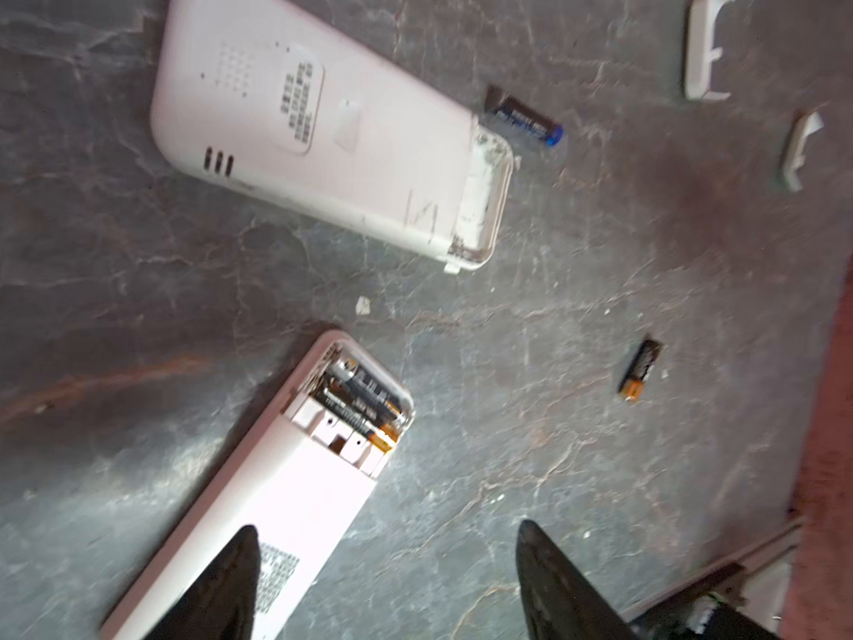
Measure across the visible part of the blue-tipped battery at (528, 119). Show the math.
Real size ≈ 4.3 cm
Endpoints: (485, 95), (561, 138)
Apparent size = √((561 − 485)² + (138 − 95)²) = 87 px
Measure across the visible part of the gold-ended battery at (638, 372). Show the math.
Real size ≈ 4.5 cm
Endpoints: (625, 399), (655, 339)
Apparent size = √((655 − 625)² + (399 − 339)²) = 67 px
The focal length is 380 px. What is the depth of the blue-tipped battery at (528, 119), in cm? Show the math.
Depth = focal length × real size ÷ apparent size = 380 × 4.3 ÷ 87 = 18.8 cm
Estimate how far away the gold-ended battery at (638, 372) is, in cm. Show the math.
Depth = focal length × real size ÷ apparent size = 380 × 4.5 ÷ 67 = 25.5 cm
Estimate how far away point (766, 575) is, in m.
0.47
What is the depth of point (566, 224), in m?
0.21
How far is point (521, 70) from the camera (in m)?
0.18
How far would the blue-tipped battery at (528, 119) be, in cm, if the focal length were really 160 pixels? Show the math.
Depth = focal length × real size ÷ apparent size = 160 × 4.3 ÷ 87 = 7.9 cm
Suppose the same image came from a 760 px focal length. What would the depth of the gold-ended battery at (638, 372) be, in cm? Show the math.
Depth = focal length × real size ÷ apparent size = 760 × 4.5 ÷ 67 = 51.0 cm
